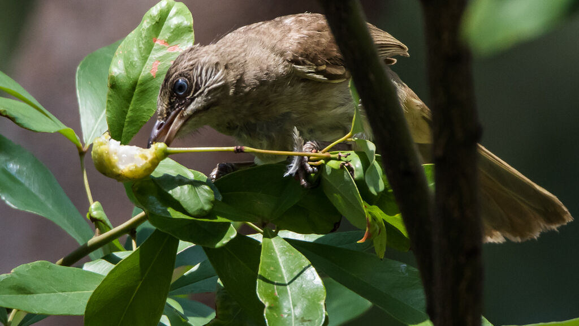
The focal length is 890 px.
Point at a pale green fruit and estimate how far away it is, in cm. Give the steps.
Position in the image: (125, 158)
Edge pixels: (92, 156), (166, 157)
Apparent span = sqrt((166 - 92)**2 + (157 - 156)**2) = 74 px
True span ~ 3.0 cm
Distance from the camera = focal length * true span / apparent span = 890 * 3.0 / 74 = 36.1 cm
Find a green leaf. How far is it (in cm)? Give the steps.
Position in the image: (371, 278)
Edge pixels: (289, 240), (424, 306)
Apparent span = sqrt((424 - 289)**2 + (306 - 240)**2) = 150 px
True span ~ 6.7 cm
Distance from the camera = focal length * true span / apparent span = 890 * 6.7 / 150 = 39.8 cm
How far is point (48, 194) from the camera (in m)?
0.480
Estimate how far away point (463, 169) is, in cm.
26.3
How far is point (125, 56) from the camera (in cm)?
44.0
